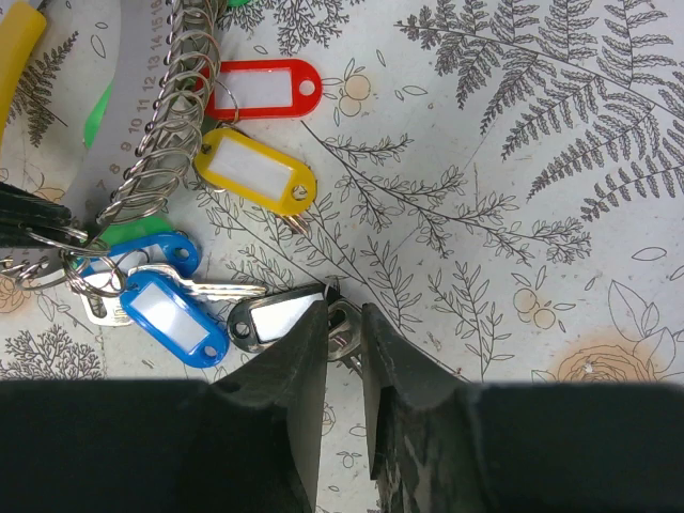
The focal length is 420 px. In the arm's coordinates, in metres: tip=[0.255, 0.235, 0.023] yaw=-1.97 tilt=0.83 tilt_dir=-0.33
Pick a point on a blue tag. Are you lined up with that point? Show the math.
Blue tag: at (153, 301)
Spot straight below the gripper: (347, 306)
Gap right in the picture: about -0.076 m
Gap up in the picture: about 0.003 m
Picture right, in the arm's axes = (cos(yaw), sin(yaw)) = (cos(-1.97), sin(-1.97)) = (-0.389, -0.921)
Picture up, in the arm's axes = (-sin(yaw), cos(yaw)) = (0.921, -0.389)
Move = gap right * picture right + gap up * picture up = -0.076 * (-0.389, -0.921) + 0.003 * (0.921, -0.389) = (0.032, 0.069) m
New position = tip + move = (0.255, 0.235) + (0.032, 0.069) = (0.287, 0.304) m
Distance to move = sqrt(0.032^2 + 0.069^2) = 0.076 m
Lined up (within 0.02 m)? 0.076 >= 0.02, so no
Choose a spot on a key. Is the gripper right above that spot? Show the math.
Key: at (200, 291)
Spot straight below the gripper: (347, 306)
Gap right in the picture: about -0.060 m
Gap up in the picture: about 0.006 m
Picture right, in the arm's axes = (cos(yaw), sin(yaw)) = (cos(-1.97), sin(-1.97)) = (-0.389, -0.921)
Picture up, in the arm's axes = (-sin(yaw), cos(yaw)) = (0.921, -0.389)
Move = gap right * picture right + gap up * picture up = -0.060 * (-0.389, -0.921) + 0.006 * (0.921, -0.389) = (0.029, 0.053) m
New position = tip + move = (0.255, 0.235) + (0.029, 0.053) = (0.284, 0.288) m
Distance to move = sqrt(0.029^2 + 0.053^2) = 0.060 m
Lined up (within 0.02 m)? 0.060 >= 0.02, so no
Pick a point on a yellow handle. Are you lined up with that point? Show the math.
Yellow handle: at (22, 26)
Spot straight below the gripper: (347, 306)
Gap right in the picture: about -0.123 m
Gap up in the picture: about 0.108 m
Picture right, in the arm's axes = (cos(yaw), sin(yaw)) = (cos(-1.97), sin(-1.97)) = (-0.389, -0.921)
Picture up, in the arm's axes = (-sin(yaw), cos(yaw)) = (0.921, -0.389)
Move = gap right * picture right + gap up * picture up = -0.123 * (-0.389, -0.921) + 0.108 * (0.921, -0.389) = (0.147, 0.071) m
New position = tip + move = (0.255, 0.235) + (0.147, 0.071) = (0.402, 0.306) m
Distance to move = sqrt(0.147^2 + 0.071^2) = 0.163 m
Lined up (within 0.02 m)? 0.163 >= 0.02, so no
